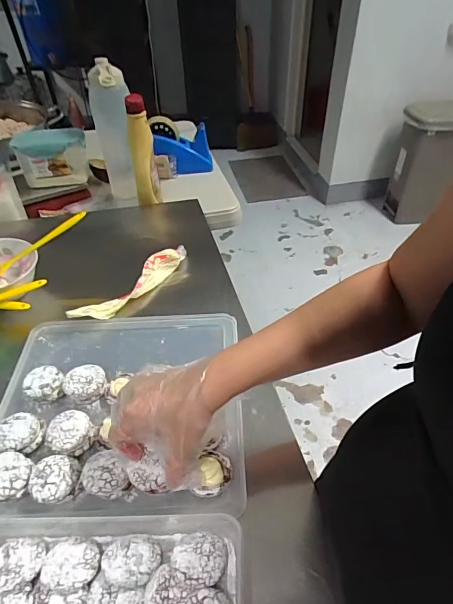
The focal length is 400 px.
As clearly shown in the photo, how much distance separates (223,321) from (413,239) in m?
0.309

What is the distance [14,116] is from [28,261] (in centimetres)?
81.7

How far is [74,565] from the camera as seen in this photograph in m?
0.338

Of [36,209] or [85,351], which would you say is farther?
[36,209]

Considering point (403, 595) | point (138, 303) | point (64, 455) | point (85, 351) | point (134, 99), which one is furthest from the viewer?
point (134, 99)

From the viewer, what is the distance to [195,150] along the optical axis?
1.054m

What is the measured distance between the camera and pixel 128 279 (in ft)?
3.353

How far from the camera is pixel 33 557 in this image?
13.75 inches

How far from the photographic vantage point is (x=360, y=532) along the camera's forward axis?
1.160 ft

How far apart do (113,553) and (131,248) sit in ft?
2.394

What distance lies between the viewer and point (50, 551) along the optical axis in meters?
0.355

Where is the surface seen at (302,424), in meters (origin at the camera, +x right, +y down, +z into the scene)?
(0.264, 0.426, 1.326)

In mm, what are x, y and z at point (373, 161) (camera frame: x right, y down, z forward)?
(793, -740, 2211)

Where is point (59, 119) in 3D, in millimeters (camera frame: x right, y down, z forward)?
(-474, -514, 1233)

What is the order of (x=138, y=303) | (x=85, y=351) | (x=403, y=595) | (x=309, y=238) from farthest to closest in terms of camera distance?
(x=309, y=238) → (x=138, y=303) → (x=85, y=351) → (x=403, y=595)

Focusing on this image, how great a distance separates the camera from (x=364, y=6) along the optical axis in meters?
1.576

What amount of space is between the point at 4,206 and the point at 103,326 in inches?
16.56

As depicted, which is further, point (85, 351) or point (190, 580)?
point (85, 351)

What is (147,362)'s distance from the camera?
0.547m

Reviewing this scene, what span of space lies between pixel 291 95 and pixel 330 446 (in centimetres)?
211.4

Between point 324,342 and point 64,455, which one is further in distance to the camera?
point 64,455

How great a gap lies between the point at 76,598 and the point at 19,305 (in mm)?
408

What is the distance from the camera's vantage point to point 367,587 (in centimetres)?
32.3
